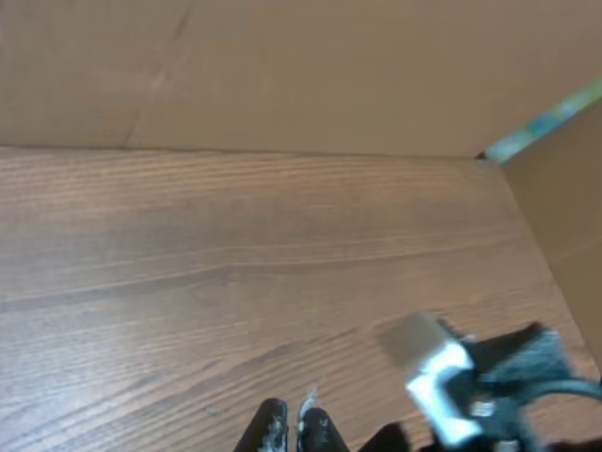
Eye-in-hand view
- Who's closer to the camera, the surface at [82, 226] or the surface at [49, 374]?
- Looking at the surface at [82, 226] and the surface at [49, 374], what sits nearer the lens is the surface at [49, 374].
- What's the depth to the surface at [387, 48]?
- Looking through the camera, the surface at [387, 48] is about 60.3 cm away.
- I want the depth gap: how far behind the surface at [508, 17] is the surface at [431, 286]?
- The range offset of the surface at [431, 286] beyond the surface at [508, 17] is 15.6 cm.
- Work out how far the surface at [95, 82] is from the camera's viewpoint.
- The surface at [95, 82] appears at a camera distance of 50.0 cm.
- How far into the scene is the surface at [274, 372], counting from the camera?
- The surface at [274, 372] has a depth from the camera of 57.7 cm.
- Between the surface at [274, 372] and the surface at [95, 82], what's the distance?
- The distance from the surface at [274, 372] to the surface at [95, 82] is 34.7 cm.
- Calculate the distance from the surface at [49, 374] to the surface at [82, 226].
- The straight-line distance between the surface at [49, 374] and the surface at [82, 226] is 15.2 cm.
